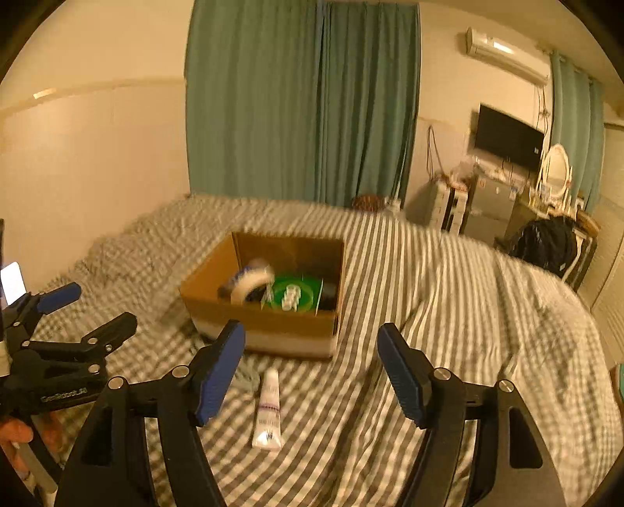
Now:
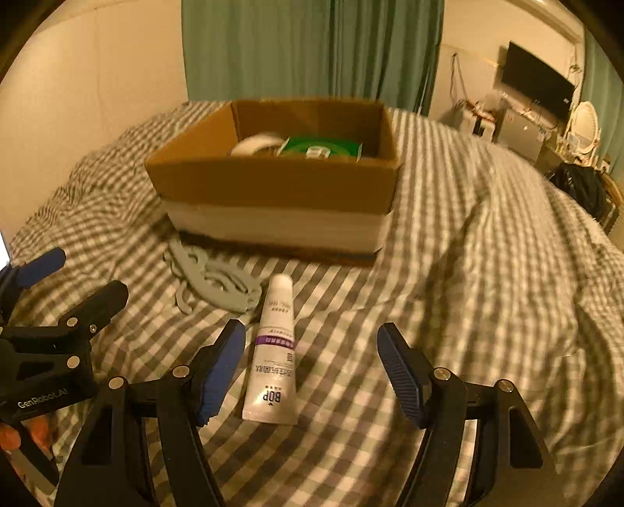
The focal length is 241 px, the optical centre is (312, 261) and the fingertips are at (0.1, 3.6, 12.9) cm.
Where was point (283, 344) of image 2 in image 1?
[273, 409]
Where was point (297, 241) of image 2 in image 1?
[280, 349]
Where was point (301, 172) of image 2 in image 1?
[281, 319]
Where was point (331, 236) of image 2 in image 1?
[301, 347]
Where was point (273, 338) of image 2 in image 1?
[268, 406]
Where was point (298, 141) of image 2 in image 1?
[281, 279]
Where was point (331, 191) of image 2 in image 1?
[299, 328]
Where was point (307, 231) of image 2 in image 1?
[287, 344]
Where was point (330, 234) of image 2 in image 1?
[300, 346]
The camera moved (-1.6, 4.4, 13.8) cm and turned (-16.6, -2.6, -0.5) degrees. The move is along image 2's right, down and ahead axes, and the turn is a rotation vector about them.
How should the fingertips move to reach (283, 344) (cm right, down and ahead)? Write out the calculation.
Match in image 1: (273, 409)
Lens distortion: too large to triangulate
Depth: about 15.5 cm
Right of the camera: about -1.9 cm
Down from the camera: about 5.5 cm
From the fingertips = (right, down, depth) - fingertips = (-1.9, 5.5, 15.5) - (0.1, 3.6, 12.9) = (-2.0, 1.9, 2.6) cm
Between the fingers? no
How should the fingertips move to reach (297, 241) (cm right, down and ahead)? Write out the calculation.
Match in image 1: (280, 349)
Lens distortion: too large to triangulate
Depth: about 20.9 cm
Right of the camera = (x - centre x) * depth / focal length = (297 - 312) * 20.9 / 241 = -1.3 cm
Down from the camera = (y - centre y) * depth / focal length = (241 - 261) * 20.9 / 241 = -1.7 cm
From the fingertips = (right, down, depth) - fingertips = (-1.3, -1.7, 20.9) - (0.1, 3.6, 12.9) = (-1.4, -5.3, 8.0) cm
Between the fingers? no
